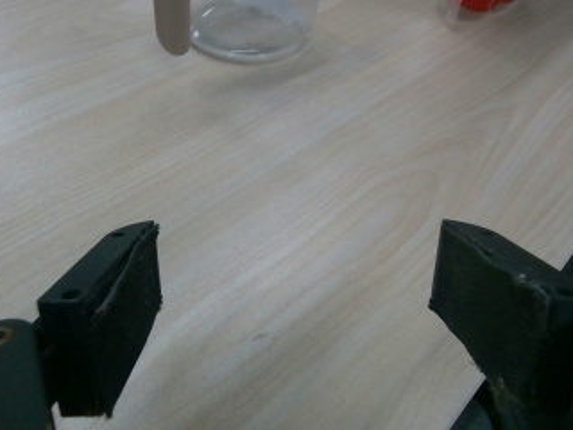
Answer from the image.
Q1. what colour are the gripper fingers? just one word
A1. black

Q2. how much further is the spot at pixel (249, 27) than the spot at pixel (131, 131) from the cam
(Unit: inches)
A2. Around 2.5 inches deeper.

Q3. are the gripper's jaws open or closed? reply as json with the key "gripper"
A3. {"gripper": "open"}

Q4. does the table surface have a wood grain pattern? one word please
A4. yes

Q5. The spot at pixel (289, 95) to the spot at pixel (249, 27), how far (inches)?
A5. Somewhere around 2.6 inches.

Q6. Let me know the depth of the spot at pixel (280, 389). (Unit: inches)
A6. Its depth is about 4.6 inches.

